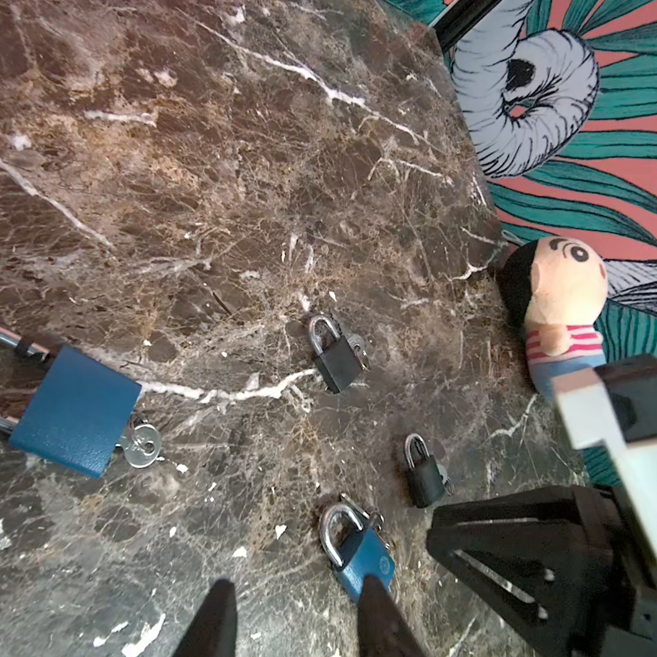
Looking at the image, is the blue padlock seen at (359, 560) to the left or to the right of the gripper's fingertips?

right

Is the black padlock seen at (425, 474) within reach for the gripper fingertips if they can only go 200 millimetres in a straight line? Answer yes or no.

No.

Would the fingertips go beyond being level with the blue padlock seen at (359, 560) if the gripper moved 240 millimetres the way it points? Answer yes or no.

Yes.

